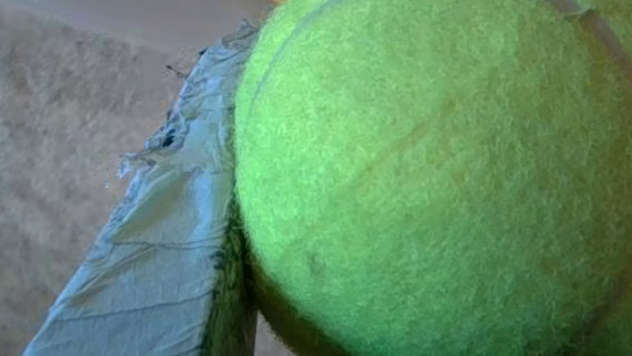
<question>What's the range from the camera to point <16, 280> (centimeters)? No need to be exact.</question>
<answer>About 46 cm</answer>
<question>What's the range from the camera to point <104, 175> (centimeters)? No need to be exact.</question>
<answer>About 38 cm</answer>
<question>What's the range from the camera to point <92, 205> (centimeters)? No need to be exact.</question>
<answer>About 40 cm</answer>
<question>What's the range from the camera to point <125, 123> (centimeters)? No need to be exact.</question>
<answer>About 36 cm</answer>
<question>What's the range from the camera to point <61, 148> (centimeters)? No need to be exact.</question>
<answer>About 38 cm</answer>
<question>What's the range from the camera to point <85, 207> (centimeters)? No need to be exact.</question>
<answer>About 40 cm</answer>
